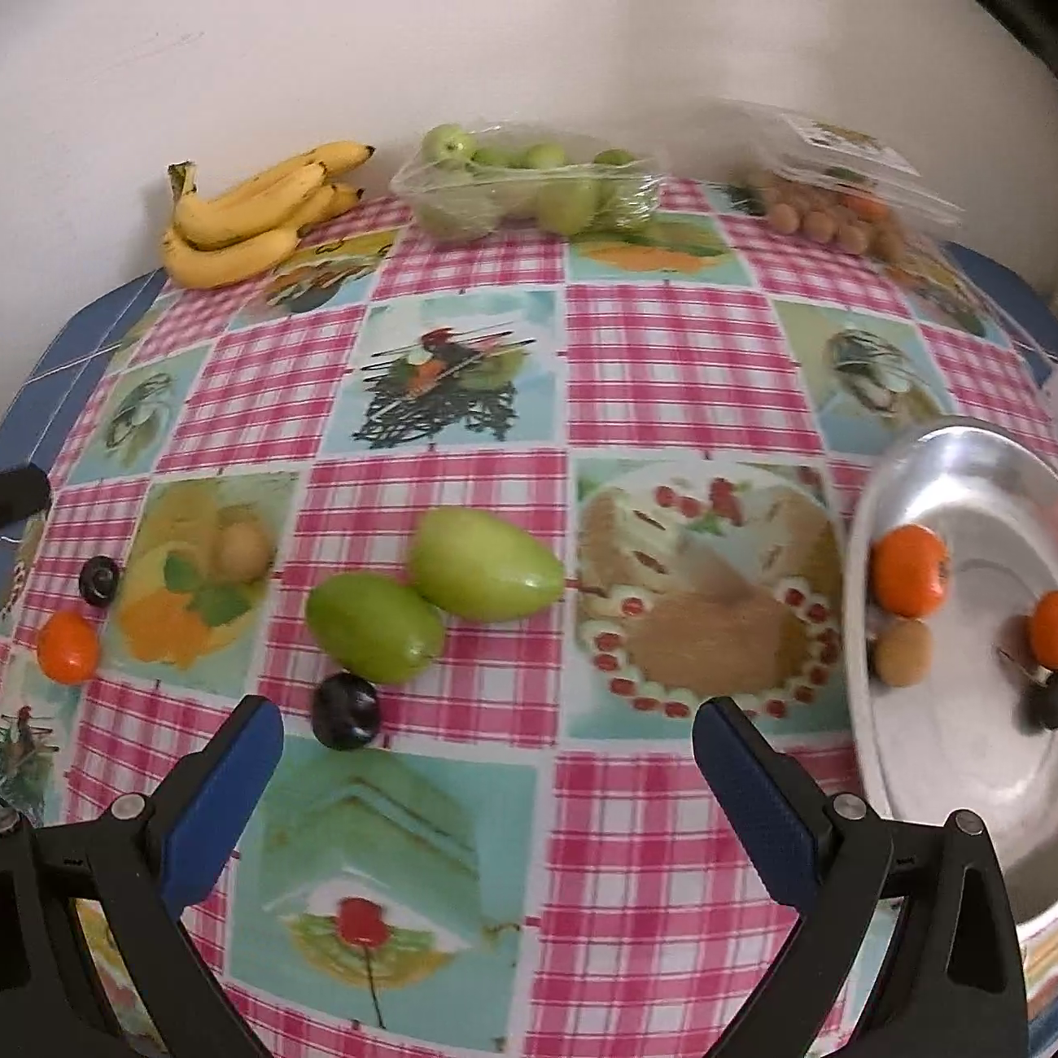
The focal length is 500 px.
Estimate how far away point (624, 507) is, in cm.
19.4
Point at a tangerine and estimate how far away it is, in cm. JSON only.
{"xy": [909, 560], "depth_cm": 13.2}
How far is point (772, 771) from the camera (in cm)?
7.3
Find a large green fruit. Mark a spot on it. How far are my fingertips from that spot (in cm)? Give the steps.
Where the fingertips would meet: at (488, 696), depth ~ 12.9 cm
Large green fruit: at (371, 622), depth ~ 15.9 cm
Ahead = object depth - fingertip depth = 15.9 - 12.9 = 3.0 cm
Right of the fingertips ~ -3.8 cm
Down from the fingertips ~ -1.6 cm
Straight-line distance = sqrt(ahead**2 + right**2 + down**2) = sqrt(3.0**2 + (-3.8)**2 + (-1.6)**2) = 5.1 cm
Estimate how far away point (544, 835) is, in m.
0.147
